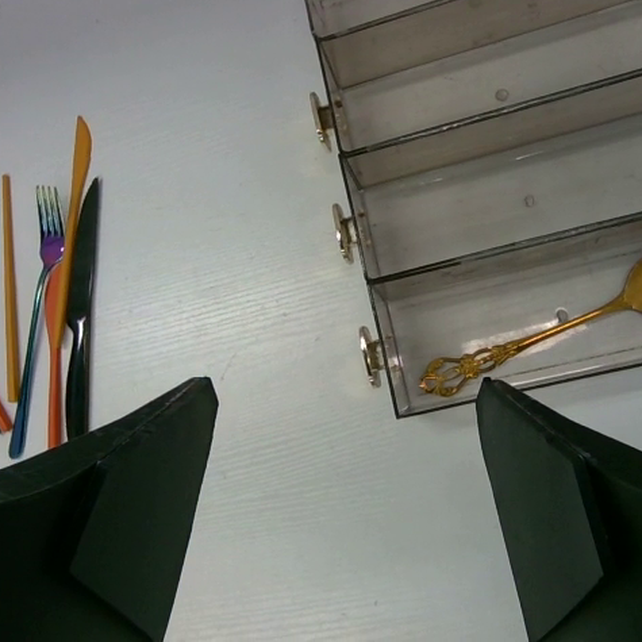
Relative to my fingers, the purple-blue fork located at (38, 303) is on my left.
Right now, the gold spoon located at (592, 318) is 0.243 m from the gripper tips.
The along-axis distance from the fingertips to the containers located at (523, 130) works out to 0.230 m.
The lateral shift required before the jaws line up with the orange knife located at (70, 250) is 0.214 m left.
Distance from the claw tips to the black knife located at (81, 303) is estimated at 0.326 m.
